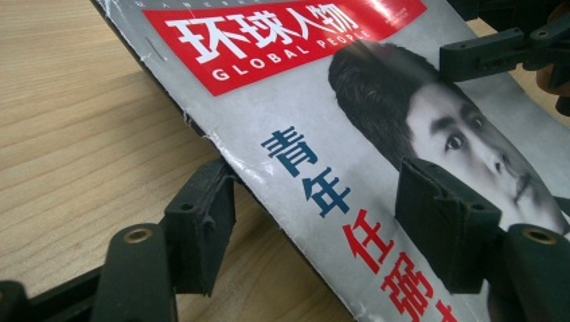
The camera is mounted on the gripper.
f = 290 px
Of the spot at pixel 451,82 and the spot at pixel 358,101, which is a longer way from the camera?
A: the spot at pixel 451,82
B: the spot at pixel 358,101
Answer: A
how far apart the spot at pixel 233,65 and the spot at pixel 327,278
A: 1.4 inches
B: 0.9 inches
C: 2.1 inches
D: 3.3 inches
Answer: D
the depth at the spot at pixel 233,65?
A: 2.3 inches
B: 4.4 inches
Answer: B
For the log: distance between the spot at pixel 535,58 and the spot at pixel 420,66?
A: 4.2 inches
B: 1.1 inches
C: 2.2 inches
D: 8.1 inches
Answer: C
